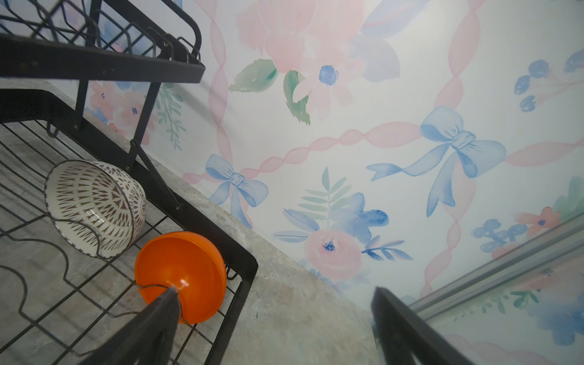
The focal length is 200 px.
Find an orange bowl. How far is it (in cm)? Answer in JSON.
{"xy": [179, 260], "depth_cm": 25.6}
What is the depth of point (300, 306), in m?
0.408
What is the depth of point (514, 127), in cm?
31.7
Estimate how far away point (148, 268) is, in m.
0.251
